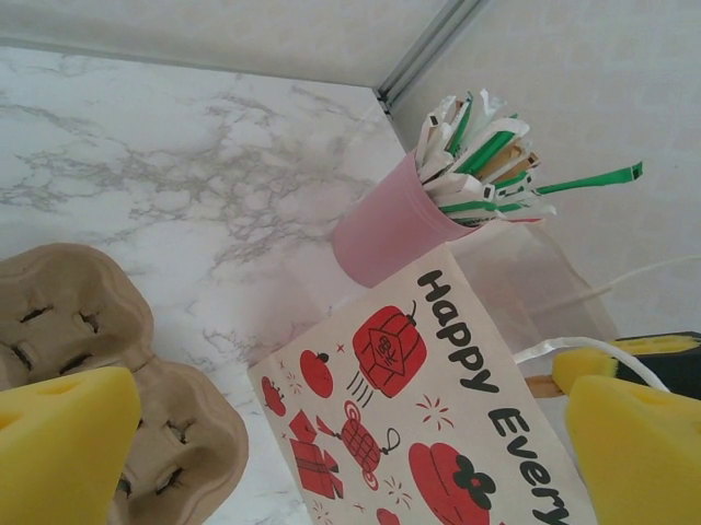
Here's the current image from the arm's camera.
If the gripper were directly over the pink cup at (x=395, y=224) but should be over the brown pulp cup carrier at (x=73, y=314), which way should it shift to correct the error, right or left?
a) right b) left
Answer: b
Scanning the photo from right to left, which object comes up first: the pink cup at (x=395, y=224) or the brown pulp cup carrier at (x=73, y=314)?
a) the pink cup b) the brown pulp cup carrier
Answer: a
